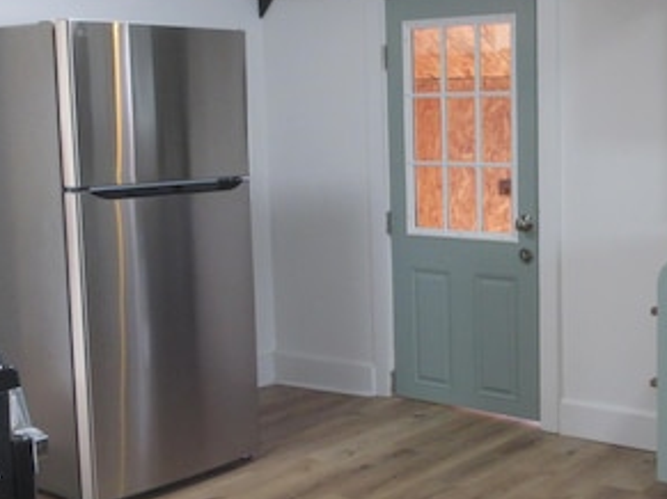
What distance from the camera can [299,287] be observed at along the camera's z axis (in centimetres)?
557

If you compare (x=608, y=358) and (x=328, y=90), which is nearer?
(x=608, y=358)

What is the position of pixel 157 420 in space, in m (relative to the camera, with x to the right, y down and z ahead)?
(-0.65, 0.63, 4.09)

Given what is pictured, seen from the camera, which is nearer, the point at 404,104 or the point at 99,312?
the point at 99,312

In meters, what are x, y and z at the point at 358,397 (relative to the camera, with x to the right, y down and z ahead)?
(0.13, 0.73, 5.30)

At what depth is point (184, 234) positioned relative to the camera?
4112mm

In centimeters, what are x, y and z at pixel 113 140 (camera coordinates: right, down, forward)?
(-76, -38, 389)

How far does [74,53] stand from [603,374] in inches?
94.5

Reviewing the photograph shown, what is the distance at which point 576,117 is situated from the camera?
4354mm

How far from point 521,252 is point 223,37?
1.54m

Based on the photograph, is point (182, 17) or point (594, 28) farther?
point (182, 17)

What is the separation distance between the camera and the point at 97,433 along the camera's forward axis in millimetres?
3967

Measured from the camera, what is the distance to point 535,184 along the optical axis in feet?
14.8

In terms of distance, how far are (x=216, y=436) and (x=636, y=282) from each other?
178 centimetres

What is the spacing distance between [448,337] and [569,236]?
843 millimetres

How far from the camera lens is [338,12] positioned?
522 centimetres

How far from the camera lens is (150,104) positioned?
397 cm

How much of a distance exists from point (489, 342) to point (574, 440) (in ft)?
2.00

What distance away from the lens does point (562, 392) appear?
453 centimetres

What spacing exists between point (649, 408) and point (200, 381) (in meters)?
1.79

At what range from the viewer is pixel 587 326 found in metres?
4.41
